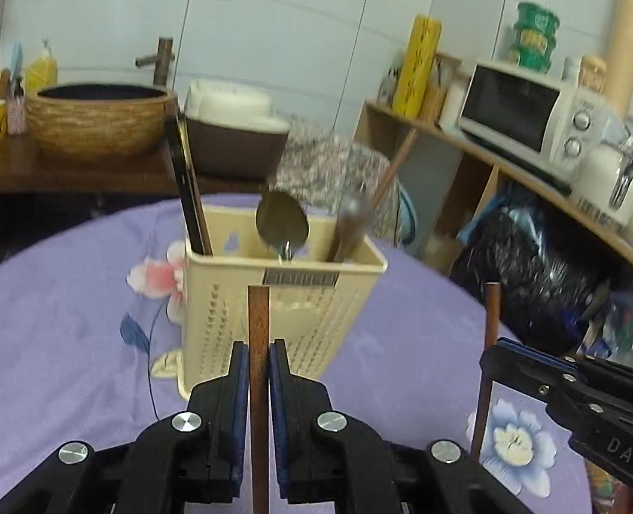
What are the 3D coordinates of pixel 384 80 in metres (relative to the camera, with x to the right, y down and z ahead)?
(0.279, -0.667, 1.277)

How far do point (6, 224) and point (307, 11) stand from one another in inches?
44.59

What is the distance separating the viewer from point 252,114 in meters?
0.684

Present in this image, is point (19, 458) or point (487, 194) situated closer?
point (19, 458)

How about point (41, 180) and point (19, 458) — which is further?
point (41, 180)

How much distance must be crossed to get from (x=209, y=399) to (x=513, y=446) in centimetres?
40.2

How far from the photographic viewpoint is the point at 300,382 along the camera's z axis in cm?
9.6

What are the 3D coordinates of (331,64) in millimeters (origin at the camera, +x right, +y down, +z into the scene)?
(72, -675, 1175)

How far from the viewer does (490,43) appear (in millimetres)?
974

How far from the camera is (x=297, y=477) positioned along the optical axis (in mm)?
65

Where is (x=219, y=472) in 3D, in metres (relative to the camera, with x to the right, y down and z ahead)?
(-0.018, 0.044, 0.064)

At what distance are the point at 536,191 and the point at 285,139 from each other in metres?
0.593

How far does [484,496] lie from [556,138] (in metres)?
0.946

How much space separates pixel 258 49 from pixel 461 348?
1.050 meters

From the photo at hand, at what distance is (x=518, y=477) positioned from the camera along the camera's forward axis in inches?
11.81

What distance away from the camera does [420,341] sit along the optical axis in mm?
454

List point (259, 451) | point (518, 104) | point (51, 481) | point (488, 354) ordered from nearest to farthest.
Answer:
point (51, 481), point (259, 451), point (488, 354), point (518, 104)

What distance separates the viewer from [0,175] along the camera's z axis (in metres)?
0.525

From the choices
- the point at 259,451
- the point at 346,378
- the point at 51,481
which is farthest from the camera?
the point at 346,378

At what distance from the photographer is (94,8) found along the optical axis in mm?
745

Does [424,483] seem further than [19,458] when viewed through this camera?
No

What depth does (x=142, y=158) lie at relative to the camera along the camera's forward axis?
2.452 ft

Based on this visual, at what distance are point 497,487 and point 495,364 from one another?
0.115 meters
